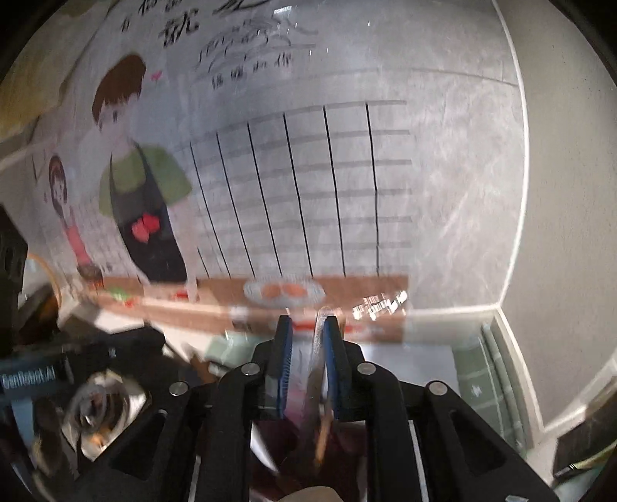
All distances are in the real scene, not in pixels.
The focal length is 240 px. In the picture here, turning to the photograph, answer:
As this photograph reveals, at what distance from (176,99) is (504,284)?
1.594ft

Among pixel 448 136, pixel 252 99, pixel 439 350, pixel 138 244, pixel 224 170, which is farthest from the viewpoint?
pixel 138 244

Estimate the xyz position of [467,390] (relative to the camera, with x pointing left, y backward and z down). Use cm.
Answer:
(-20.3, -21.7, 16.3)

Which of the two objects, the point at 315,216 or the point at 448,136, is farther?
the point at 315,216

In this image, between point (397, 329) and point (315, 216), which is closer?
point (315, 216)

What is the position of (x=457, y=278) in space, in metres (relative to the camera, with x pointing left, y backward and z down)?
(-0.187, -0.253, 0.020)

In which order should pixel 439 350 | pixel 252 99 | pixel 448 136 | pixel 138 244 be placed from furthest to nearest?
pixel 138 244 → pixel 439 350 → pixel 252 99 → pixel 448 136

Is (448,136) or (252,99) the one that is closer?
(448,136)

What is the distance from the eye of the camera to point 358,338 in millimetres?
318

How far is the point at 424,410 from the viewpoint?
0.198 ft

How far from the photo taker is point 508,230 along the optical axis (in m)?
0.205

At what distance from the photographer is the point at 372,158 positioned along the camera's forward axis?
210mm

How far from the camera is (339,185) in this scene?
232 millimetres

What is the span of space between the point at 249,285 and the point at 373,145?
241mm

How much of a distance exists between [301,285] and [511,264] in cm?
28.6

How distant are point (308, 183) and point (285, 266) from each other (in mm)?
110

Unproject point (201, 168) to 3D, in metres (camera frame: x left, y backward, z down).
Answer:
(0.129, -0.250, -0.113)

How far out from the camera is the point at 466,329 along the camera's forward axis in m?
0.273

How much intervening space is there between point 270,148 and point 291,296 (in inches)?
7.56

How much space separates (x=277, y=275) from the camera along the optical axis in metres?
0.308

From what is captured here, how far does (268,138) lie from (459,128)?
0.642ft

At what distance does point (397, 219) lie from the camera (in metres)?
0.236

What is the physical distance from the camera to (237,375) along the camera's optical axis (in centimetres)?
7.4
